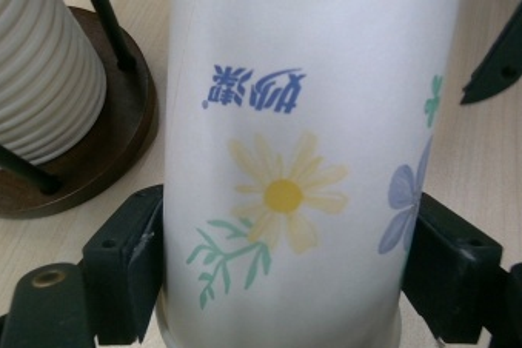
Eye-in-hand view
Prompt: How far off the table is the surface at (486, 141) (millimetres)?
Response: 0 mm

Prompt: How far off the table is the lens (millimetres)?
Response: 141 mm

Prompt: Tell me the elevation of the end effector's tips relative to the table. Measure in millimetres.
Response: 32 mm

